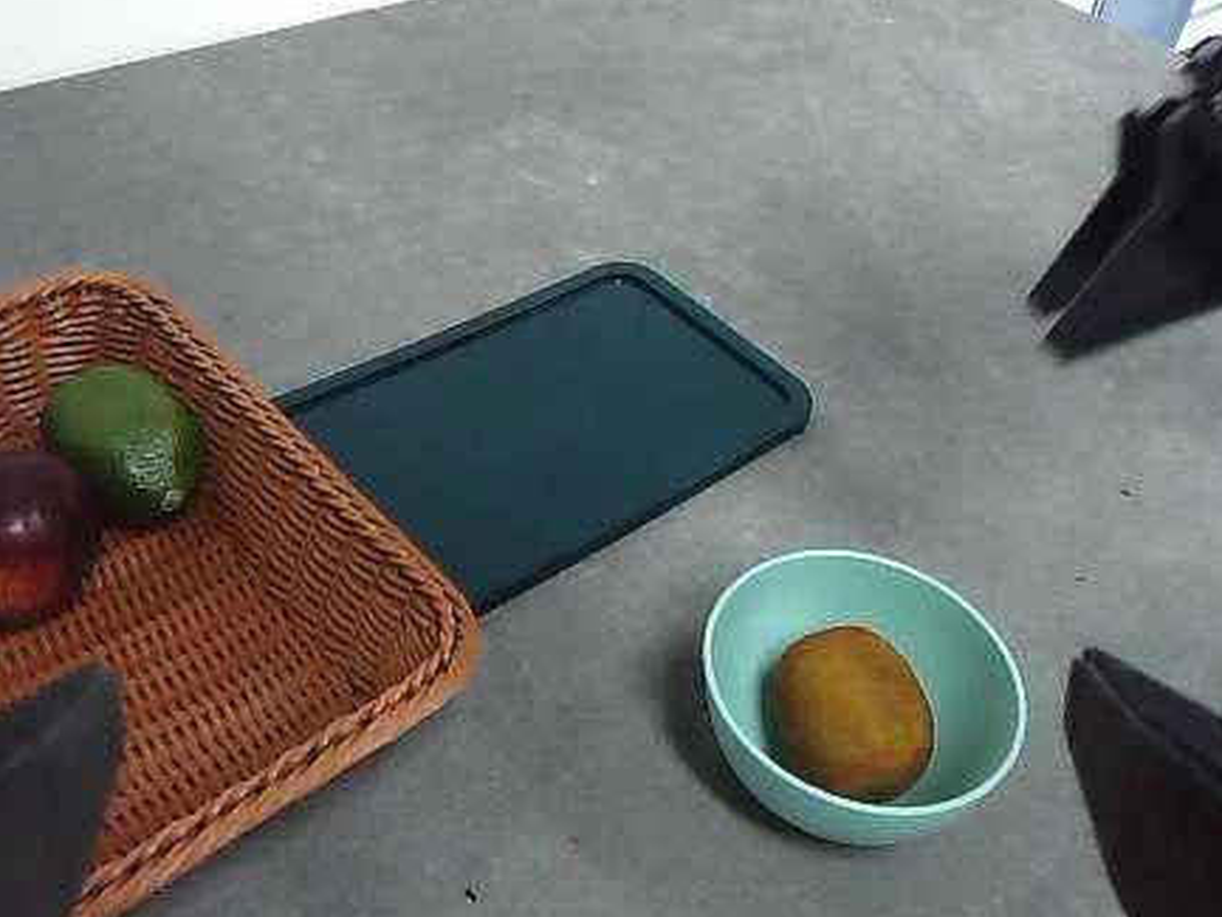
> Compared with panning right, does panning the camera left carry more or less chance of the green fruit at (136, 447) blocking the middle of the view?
More
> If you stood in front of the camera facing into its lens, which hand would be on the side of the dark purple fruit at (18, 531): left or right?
Right
